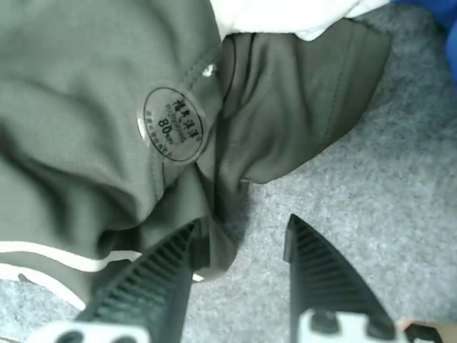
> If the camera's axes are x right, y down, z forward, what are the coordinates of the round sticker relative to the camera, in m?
-0.022, -0.018, 0.127
